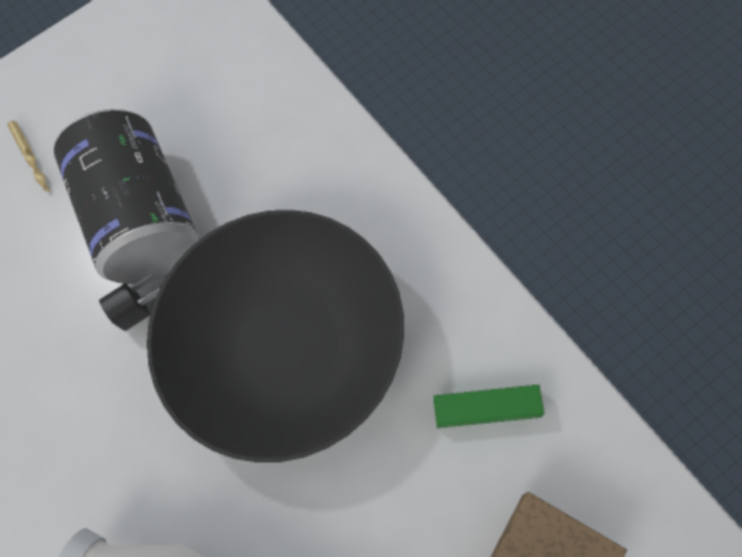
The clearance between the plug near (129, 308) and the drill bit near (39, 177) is 4.7 inches.
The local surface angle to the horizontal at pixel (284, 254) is 44°.
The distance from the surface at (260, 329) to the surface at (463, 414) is 6.2 inches.
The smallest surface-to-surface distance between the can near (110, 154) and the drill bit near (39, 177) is 1.3 inches.
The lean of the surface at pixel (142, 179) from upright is 54°.
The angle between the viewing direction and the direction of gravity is 20°.
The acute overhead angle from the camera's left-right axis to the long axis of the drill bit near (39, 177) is 57°.
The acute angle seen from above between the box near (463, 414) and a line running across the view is 5°.
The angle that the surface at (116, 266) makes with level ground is 90°.
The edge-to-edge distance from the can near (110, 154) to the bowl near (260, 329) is 0.4 inches.
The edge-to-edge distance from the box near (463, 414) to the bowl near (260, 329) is 1.4 inches.
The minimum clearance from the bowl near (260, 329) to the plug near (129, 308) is 0.8 inches.
